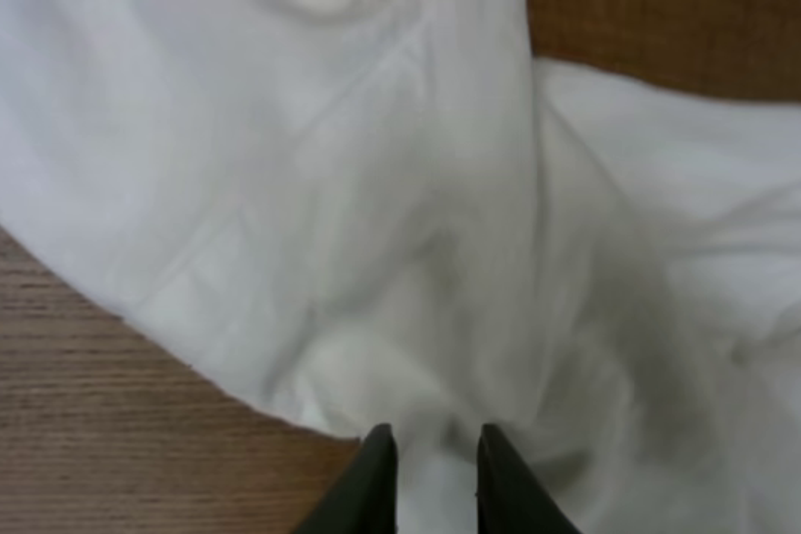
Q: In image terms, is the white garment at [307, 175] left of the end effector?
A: yes
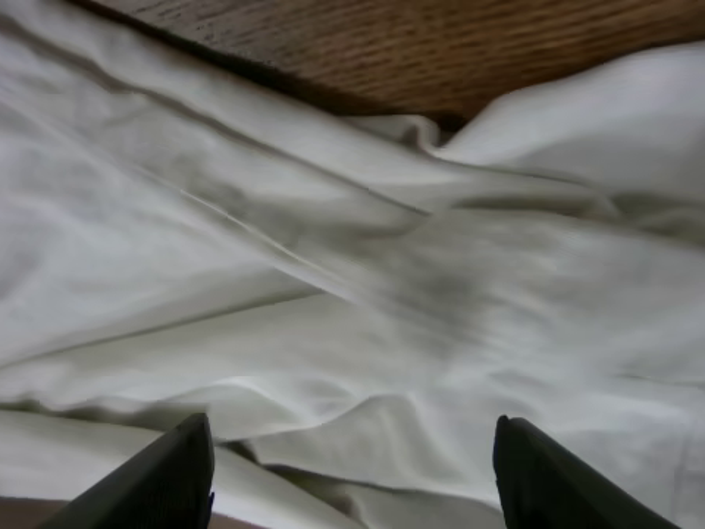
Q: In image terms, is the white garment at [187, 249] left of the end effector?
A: yes
